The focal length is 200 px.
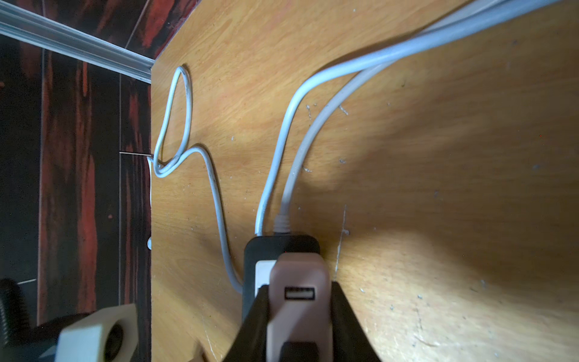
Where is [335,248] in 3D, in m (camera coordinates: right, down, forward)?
(0.031, 0.046, 0.145)

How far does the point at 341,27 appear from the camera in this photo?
0.470ft

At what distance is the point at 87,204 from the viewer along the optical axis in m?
0.416

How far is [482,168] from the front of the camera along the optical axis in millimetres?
95

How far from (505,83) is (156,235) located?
0.508 metres

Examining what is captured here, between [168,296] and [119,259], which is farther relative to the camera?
[119,259]

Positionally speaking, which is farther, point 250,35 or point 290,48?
point 250,35

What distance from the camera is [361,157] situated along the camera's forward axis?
0.437 ft

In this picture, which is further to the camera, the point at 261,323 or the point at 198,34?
the point at 198,34

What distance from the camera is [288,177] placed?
17.1 cm

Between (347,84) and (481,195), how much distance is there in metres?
0.095

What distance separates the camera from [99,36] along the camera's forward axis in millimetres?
408

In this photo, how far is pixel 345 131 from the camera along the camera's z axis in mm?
141

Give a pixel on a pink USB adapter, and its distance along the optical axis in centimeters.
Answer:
[299,276], 8.2 centimeters

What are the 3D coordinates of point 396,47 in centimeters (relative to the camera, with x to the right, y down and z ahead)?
(5.9, -7.0, 11.4)

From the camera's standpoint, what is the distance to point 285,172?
176 mm

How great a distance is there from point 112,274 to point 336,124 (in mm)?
568

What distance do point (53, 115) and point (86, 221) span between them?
19.8 cm
